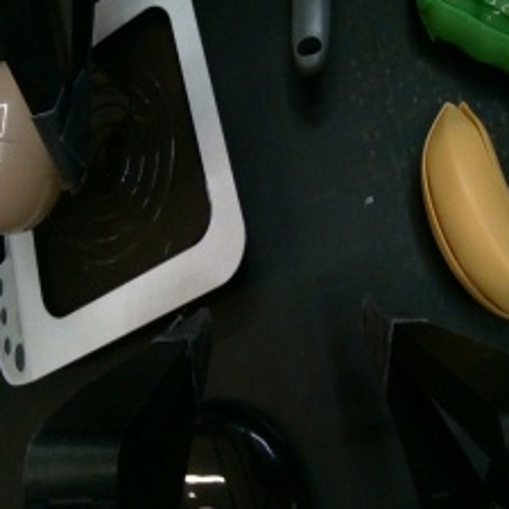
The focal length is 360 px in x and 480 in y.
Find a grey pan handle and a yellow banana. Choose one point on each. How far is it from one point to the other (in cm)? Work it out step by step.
Grey pan handle: at (311, 23), depth ≈ 17.9 cm
Yellow banana: at (478, 225), depth ≈ 14.7 cm
Difference in the image plane ≈ 10.4 cm
Depth difference = 17.9 − 14.7 = 3.2 cm
Straight-line distance = √(difference in the image plane² + depth difference²) = √(10.4² + 3.2²) = 10.9 cm
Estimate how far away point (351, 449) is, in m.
0.18
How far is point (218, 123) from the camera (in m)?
0.18
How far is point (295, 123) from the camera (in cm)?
20.6
